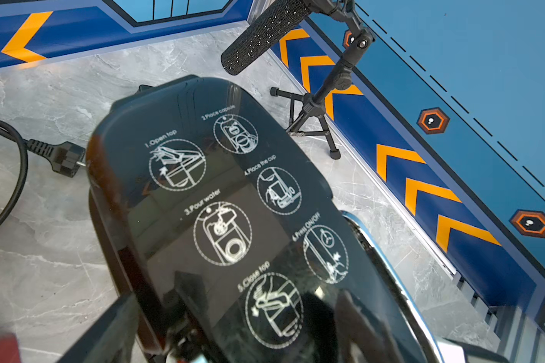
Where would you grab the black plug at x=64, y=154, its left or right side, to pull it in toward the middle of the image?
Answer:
right
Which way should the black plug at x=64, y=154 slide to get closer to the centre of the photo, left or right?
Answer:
right
